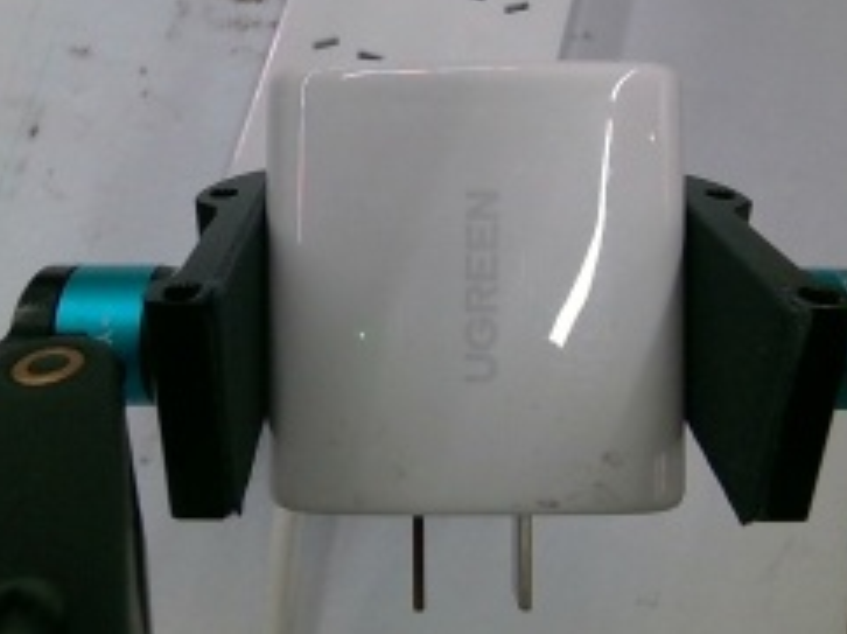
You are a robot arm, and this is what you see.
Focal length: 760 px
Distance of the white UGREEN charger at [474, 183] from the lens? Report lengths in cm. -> Somewhere near 7.6 cm.
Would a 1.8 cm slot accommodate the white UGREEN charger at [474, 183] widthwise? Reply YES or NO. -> NO
